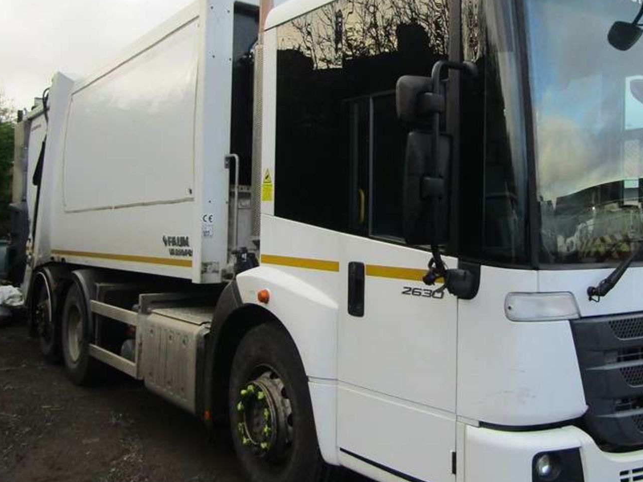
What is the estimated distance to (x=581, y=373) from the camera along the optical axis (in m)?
2.49

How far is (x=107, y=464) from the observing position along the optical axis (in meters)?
4.78

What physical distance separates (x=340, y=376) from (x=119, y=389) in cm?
420

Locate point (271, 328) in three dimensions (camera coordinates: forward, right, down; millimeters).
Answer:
(3757, -273, 480)

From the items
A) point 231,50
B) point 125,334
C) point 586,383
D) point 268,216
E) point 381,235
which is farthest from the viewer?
point 125,334

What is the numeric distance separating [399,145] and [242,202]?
6.08 ft

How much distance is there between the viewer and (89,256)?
6.84 m

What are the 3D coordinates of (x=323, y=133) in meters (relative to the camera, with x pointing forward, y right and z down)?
(3.41, 0.01, -0.55)

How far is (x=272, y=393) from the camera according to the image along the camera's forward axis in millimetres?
3683

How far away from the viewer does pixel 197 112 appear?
452cm

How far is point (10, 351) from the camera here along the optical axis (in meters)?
8.75

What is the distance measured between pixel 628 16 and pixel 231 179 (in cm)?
269

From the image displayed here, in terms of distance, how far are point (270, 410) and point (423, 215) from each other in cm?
168

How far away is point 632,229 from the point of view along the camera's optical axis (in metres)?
2.70

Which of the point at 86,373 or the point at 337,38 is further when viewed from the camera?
the point at 86,373

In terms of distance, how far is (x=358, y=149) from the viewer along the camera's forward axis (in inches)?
127

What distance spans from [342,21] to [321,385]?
1812 millimetres

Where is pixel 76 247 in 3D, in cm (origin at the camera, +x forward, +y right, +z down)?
(727, -257, 6)

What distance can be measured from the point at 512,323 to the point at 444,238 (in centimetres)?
40

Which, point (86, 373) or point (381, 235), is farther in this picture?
point (86, 373)

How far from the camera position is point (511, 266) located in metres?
2.46

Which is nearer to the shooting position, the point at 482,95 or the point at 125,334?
the point at 482,95

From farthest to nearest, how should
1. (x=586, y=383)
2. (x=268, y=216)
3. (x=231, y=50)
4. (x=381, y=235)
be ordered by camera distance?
(x=231, y=50)
(x=268, y=216)
(x=381, y=235)
(x=586, y=383)
